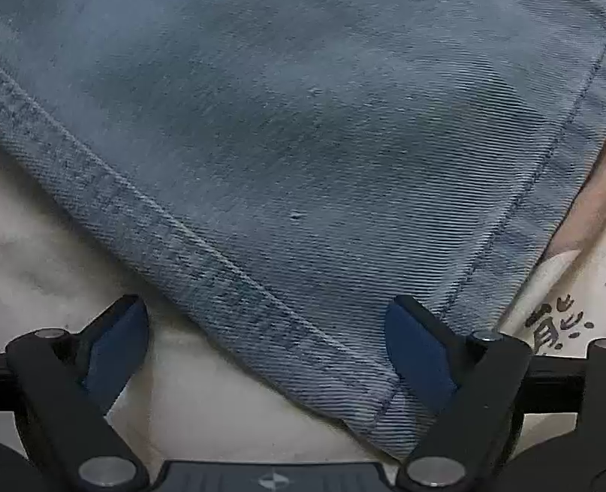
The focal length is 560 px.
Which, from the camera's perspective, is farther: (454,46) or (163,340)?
(454,46)

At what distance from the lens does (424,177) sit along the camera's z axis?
0.573 feet

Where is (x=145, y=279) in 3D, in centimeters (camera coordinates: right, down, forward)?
(-4.5, 1.0, 15.7)

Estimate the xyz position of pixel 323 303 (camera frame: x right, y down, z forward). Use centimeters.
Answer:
(0.6, 1.7, 16.2)

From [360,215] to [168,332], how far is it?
0.067m

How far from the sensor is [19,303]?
0.152m

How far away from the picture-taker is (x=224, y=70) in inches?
6.75

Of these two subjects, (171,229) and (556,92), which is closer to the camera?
(171,229)

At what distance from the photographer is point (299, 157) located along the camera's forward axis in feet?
0.559

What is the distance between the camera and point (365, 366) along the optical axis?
0.158 meters

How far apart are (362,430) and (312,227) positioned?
0.061 m

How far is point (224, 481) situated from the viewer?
61mm

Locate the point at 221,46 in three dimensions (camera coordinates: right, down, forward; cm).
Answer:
(-2.6, -6.4, 17.3)

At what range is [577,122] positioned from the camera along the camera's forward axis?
0.605ft

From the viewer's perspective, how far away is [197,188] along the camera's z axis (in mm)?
164

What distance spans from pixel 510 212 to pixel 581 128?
4.7 centimetres

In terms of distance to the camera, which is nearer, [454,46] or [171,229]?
[171,229]

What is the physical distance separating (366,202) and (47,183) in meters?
0.097

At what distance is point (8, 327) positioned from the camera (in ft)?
0.492

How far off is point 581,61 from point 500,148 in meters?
0.057

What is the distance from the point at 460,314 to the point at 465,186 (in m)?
0.041
